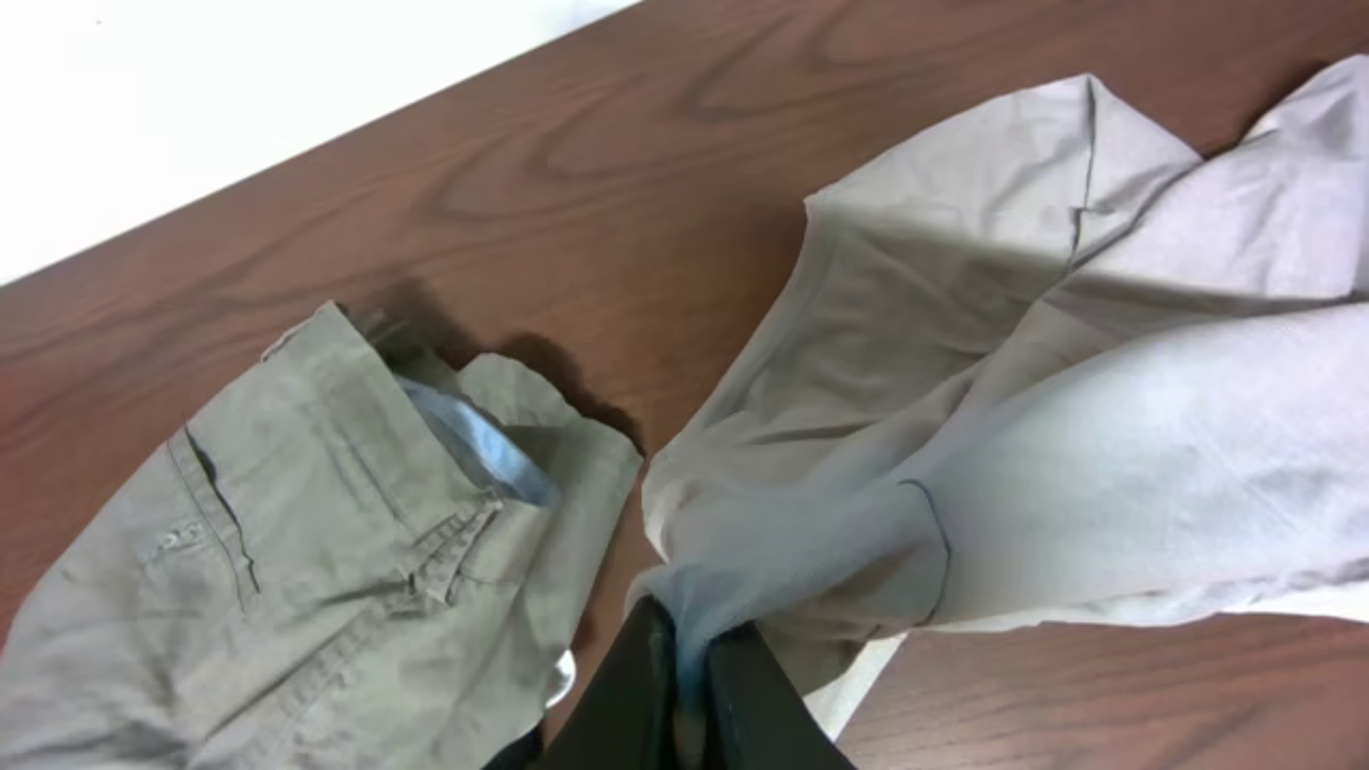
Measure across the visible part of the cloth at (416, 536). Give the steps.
Real size ≈ 26.6 cm
Opposite edges: (80, 536), (608, 536)
Size in the image = 608 - 80 = 528 px
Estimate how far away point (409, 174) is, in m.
0.519
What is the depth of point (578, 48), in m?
0.513
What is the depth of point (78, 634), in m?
0.316
